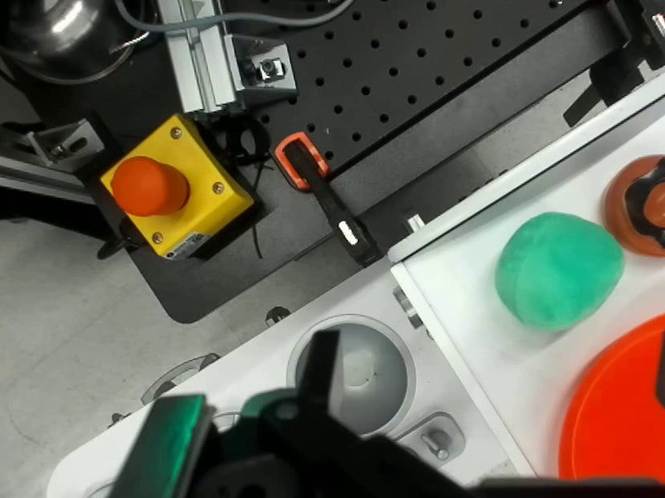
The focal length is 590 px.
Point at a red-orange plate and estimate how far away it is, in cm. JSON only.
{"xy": [623, 438], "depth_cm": 35.5}
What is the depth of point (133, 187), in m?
0.37
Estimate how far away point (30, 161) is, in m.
0.42
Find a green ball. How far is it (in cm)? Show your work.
Pixel: (562, 262)
Edges: (513, 313), (600, 226)
Apparent size = √((600 - 513)² + (313 - 226)²) = 123 px
Actual size ≈ 6.5 cm
Depth = focal length · actual size / apparent size = 590 · 6.5 / 123 = 31.2 cm
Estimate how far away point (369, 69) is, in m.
0.45
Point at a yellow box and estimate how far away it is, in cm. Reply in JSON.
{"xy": [175, 233], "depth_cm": 41.4}
